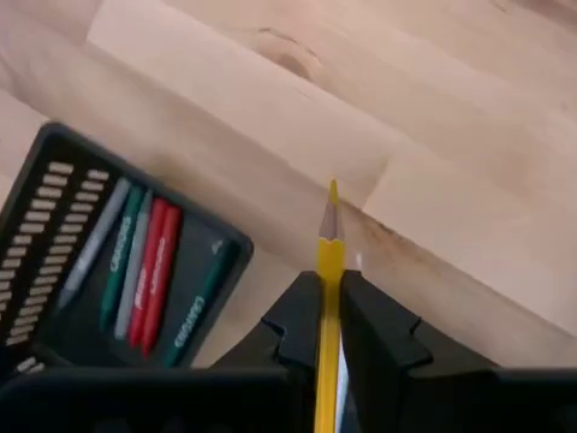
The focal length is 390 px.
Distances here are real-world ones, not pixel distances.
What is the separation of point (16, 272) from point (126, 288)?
54 millimetres

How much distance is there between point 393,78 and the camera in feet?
0.67

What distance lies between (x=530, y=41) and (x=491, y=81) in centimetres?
2.6

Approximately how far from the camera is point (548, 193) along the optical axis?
193 millimetres

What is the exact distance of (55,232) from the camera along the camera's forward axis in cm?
21.0

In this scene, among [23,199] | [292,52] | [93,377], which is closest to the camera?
[93,377]

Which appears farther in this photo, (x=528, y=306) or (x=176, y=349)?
(x=176, y=349)

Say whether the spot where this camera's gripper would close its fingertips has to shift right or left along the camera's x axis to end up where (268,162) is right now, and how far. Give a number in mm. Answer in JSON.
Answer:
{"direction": "left", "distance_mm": 24}

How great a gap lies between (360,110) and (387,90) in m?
0.02

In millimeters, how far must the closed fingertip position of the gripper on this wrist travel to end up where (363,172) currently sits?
112

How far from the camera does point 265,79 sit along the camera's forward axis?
0.21 metres

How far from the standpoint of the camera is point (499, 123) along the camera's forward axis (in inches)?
7.70

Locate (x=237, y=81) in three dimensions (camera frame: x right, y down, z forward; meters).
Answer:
(-0.028, -0.075, 0.217)

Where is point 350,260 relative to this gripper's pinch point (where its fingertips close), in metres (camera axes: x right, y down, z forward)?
(0.021, 0.005, 0.103)

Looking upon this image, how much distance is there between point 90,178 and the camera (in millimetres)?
211

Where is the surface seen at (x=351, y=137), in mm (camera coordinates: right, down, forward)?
(34, -42, 208)

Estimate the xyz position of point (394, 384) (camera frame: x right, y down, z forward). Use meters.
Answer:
(0.018, 0.028, 0.065)

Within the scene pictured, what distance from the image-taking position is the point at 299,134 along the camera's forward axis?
213mm

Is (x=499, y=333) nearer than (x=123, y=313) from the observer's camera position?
Yes

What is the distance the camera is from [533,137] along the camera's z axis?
193 millimetres

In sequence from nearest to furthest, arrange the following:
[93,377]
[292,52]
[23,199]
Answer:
[93,377] → [23,199] → [292,52]

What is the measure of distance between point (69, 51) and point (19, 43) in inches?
1.32

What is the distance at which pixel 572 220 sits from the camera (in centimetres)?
19.2

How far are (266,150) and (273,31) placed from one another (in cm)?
6.5

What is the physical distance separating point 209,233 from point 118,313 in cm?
7.2

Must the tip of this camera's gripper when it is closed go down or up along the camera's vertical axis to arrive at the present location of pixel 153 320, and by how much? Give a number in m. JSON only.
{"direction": "down", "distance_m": 0.040}
